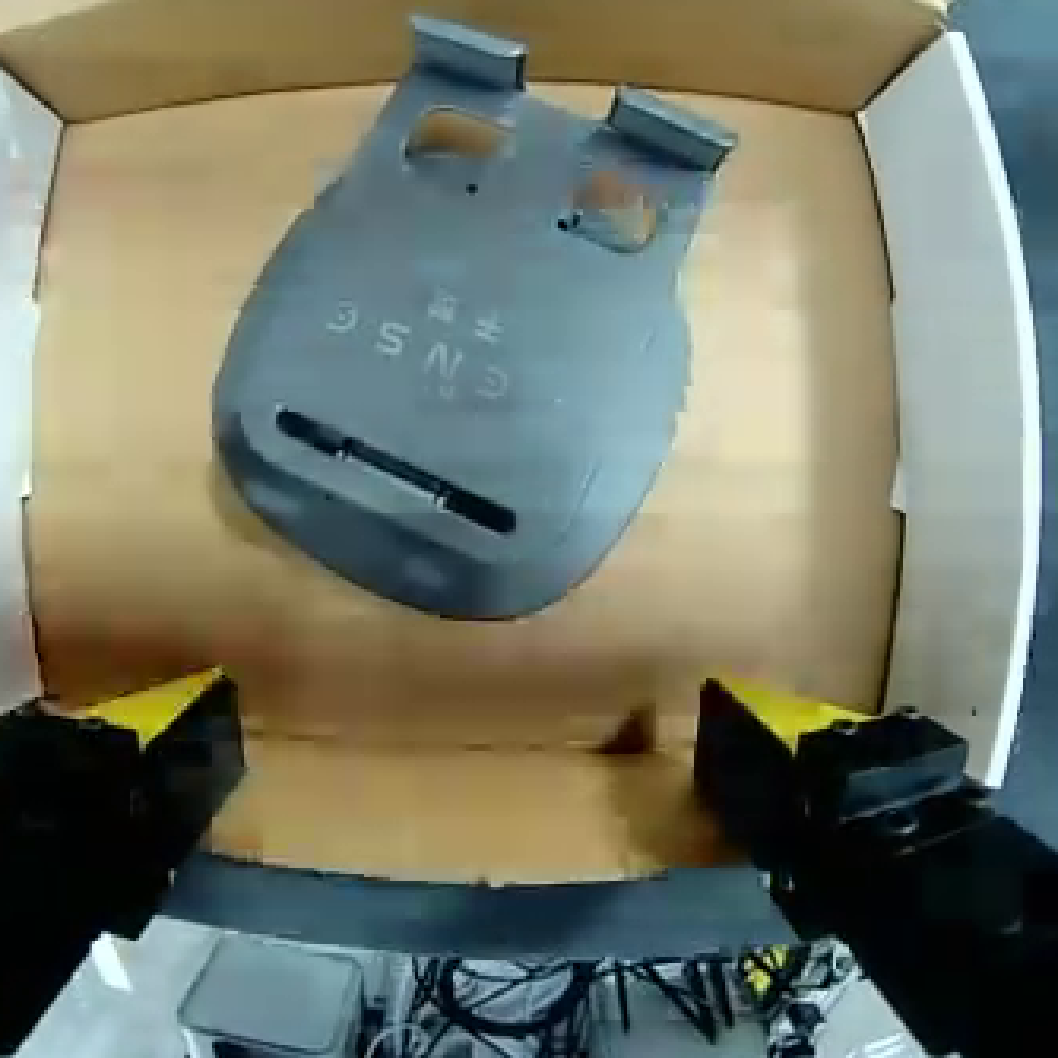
Query: How wide is the grey metal phone stand where the fingers would close on it?
Result: About 7 cm.
Query: Estimate how far from the lens the grey metal phone stand is.
Result: About 10 cm.
